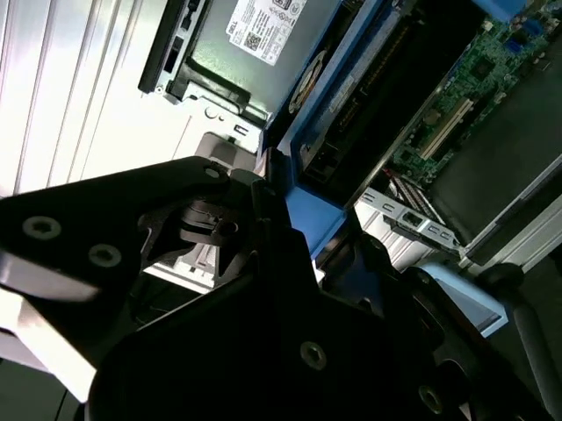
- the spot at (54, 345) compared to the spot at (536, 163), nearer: the spot at (54, 345)
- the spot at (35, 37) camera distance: 40 cm
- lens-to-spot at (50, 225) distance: 7 cm
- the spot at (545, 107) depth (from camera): 35 cm
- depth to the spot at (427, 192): 47 cm
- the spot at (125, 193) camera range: 8 cm
